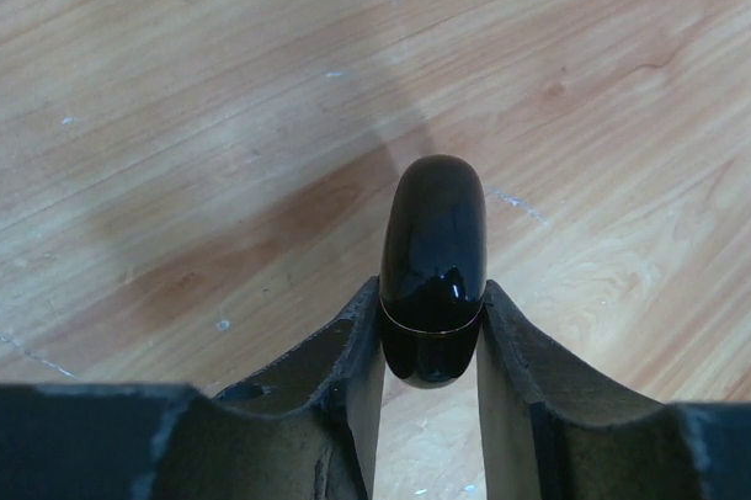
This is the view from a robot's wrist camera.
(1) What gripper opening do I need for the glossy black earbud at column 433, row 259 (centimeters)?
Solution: Approximately 2.2 cm
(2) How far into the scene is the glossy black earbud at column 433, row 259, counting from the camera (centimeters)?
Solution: Approximately 11.0 cm
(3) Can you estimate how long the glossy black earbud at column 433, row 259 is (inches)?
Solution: Approximately 2.1 in
